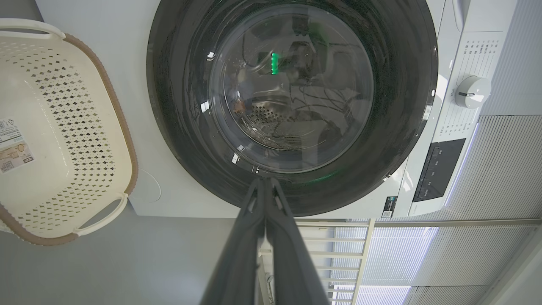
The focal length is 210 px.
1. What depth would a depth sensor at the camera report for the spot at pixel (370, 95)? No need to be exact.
Somewhere near 33 centimeters.
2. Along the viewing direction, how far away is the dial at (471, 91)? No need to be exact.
Estimated at 31 centimeters.
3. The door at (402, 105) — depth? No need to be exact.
About 31 centimeters from the camera.
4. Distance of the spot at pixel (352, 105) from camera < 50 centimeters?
yep
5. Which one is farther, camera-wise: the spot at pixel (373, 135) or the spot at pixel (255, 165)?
It would be the spot at pixel (255, 165).
